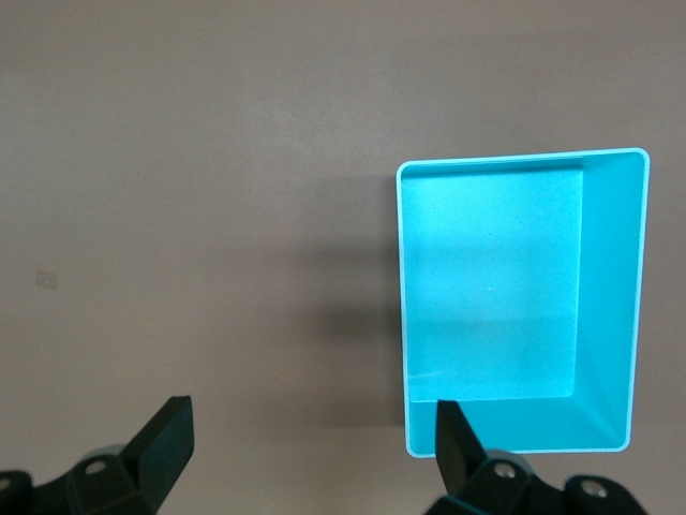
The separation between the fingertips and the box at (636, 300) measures 0.401 m.
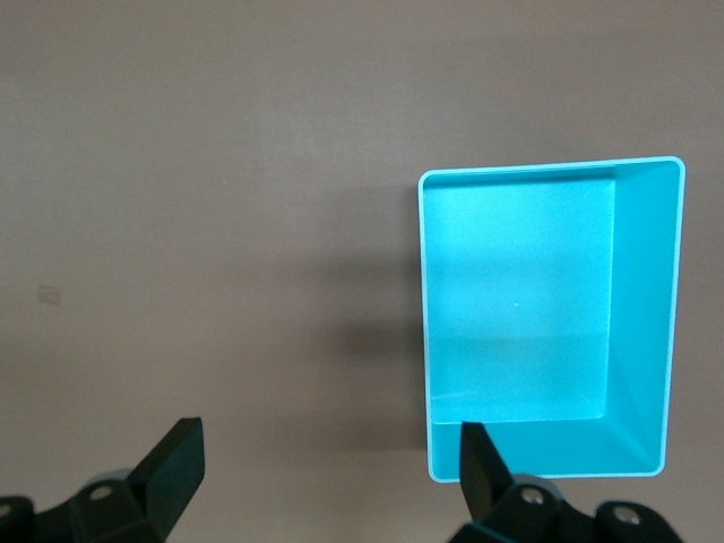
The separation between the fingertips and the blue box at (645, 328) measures 0.426 m.
